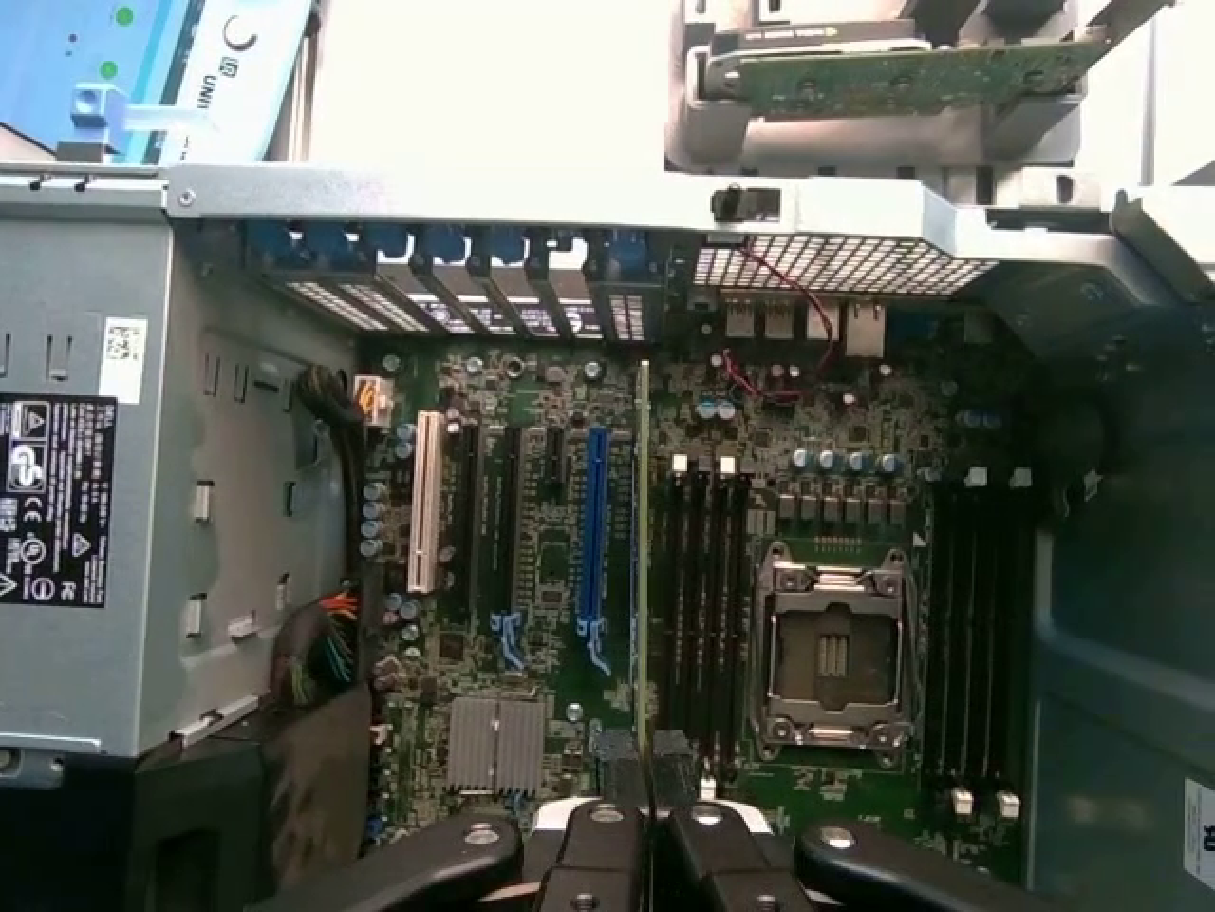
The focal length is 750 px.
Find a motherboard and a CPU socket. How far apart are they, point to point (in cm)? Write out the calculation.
Motherboard: pixel (741, 540), depth ~ 35.6 cm
CPU socket: pixel (828, 665), depth ~ 35.1 cm
Difference across the image ~ 7.1 cm
Depth difference = 35.6 - 35.1 = 0.5 cm
Distance = sqrt(difference across the image**2 + depth difference**2) = sqrt(7.1**2 + 0.5**2) = 7.1 cm
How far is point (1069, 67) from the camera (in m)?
0.312
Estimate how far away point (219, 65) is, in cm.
36.1
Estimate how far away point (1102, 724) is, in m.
0.293
